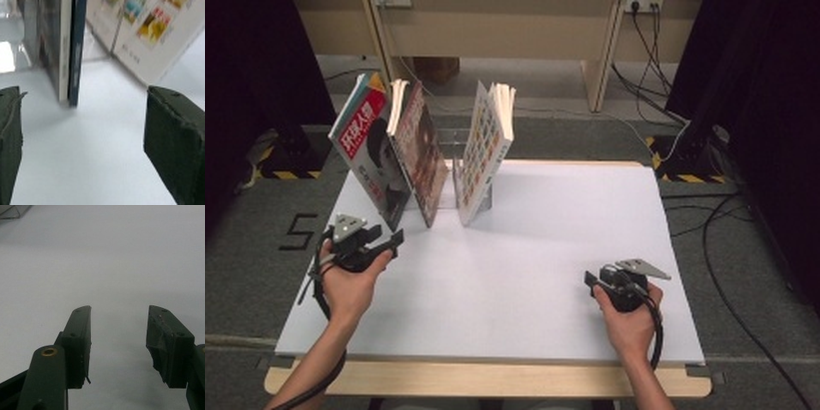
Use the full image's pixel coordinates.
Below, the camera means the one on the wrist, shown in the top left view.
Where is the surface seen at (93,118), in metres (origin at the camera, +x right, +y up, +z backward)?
(-0.009, -0.013, -0.255)

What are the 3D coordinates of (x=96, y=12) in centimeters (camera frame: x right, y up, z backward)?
(-0.8, 10.1, -32.6)

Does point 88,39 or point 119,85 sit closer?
point 119,85

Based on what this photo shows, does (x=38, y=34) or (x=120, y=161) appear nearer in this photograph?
(x=120, y=161)

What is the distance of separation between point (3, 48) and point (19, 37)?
0.03 meters

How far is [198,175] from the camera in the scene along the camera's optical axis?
0.256 ft

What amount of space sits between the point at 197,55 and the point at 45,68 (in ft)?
0.61

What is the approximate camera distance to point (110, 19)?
0.31 m

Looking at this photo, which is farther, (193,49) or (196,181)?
(193,49)

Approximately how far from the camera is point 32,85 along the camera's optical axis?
26.7 centimetres

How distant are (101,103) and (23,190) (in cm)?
10.9

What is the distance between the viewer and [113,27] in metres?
0.31

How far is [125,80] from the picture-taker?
300 mm

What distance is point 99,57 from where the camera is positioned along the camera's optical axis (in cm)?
30.8

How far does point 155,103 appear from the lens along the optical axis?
98 millimetres

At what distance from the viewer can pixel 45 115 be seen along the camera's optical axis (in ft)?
0.81

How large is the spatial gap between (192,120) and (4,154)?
0.05 metres
